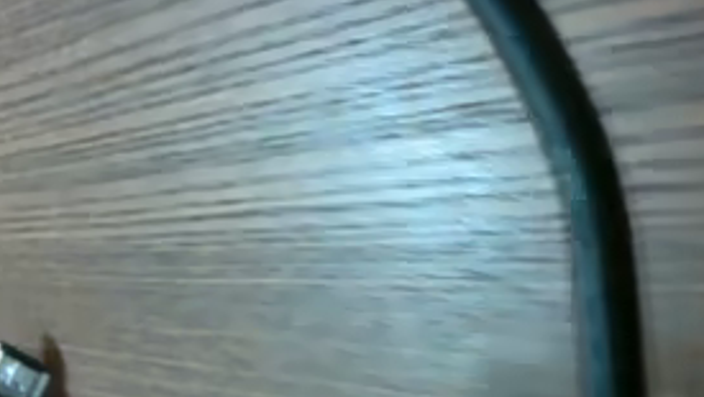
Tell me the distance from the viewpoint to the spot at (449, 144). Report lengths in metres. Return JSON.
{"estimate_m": 0.11}
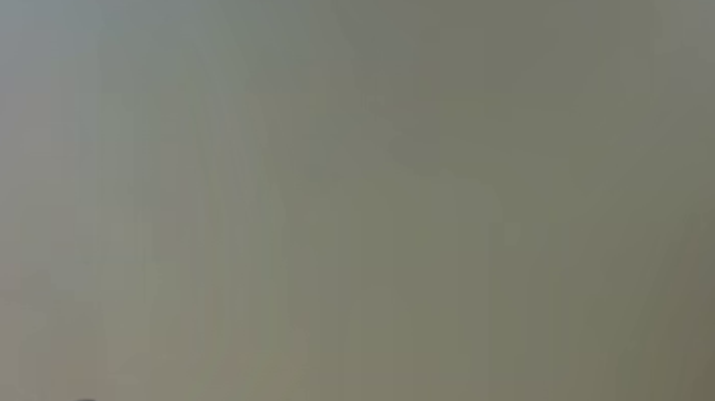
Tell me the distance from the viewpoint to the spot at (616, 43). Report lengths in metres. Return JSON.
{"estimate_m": 0.50}
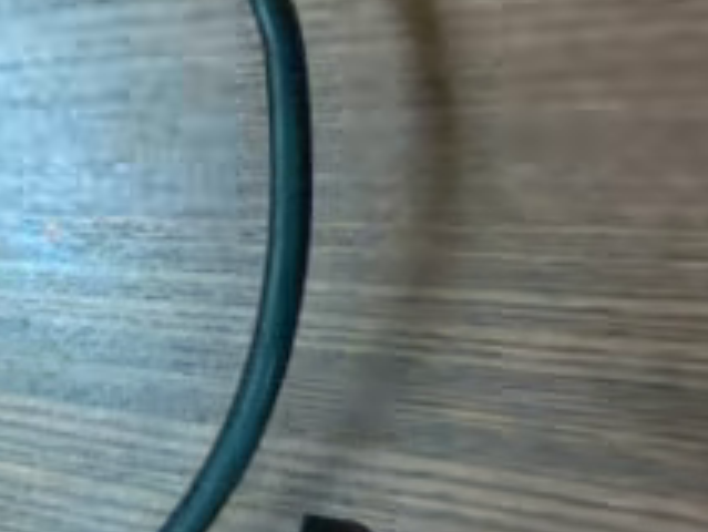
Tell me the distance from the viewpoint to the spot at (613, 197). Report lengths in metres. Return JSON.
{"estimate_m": 0.15}
